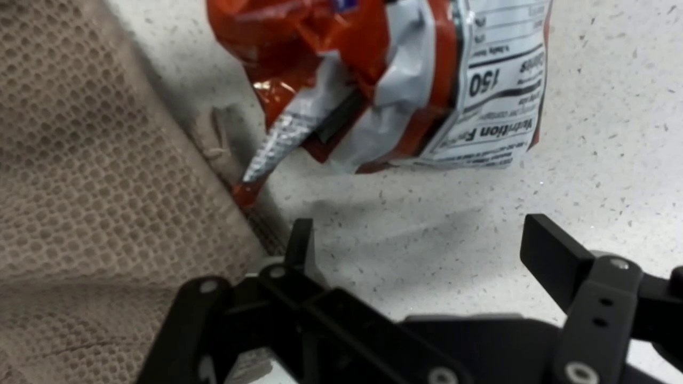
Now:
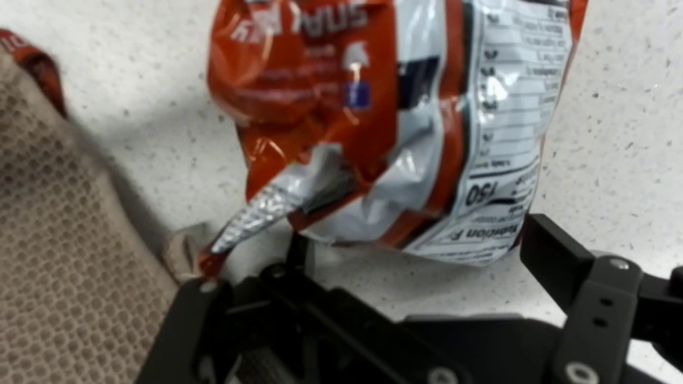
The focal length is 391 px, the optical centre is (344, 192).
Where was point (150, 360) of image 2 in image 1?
on the gripper
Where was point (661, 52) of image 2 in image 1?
out of view
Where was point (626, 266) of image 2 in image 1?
on the gripper
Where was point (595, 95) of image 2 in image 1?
out of view
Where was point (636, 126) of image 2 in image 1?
out of view
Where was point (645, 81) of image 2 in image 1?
out of view
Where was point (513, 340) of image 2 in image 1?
on the gripper
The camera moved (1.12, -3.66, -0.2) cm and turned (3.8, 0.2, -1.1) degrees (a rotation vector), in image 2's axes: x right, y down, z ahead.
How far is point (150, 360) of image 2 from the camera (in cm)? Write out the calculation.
Match in image 1: it moves with the camera, so can't triangulate
Estimated depth ≈ 8.4 cm
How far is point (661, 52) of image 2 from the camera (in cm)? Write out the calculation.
Match in image 1: out of view, so can't triangulate
Estimated depth ≈ 13.3 cm
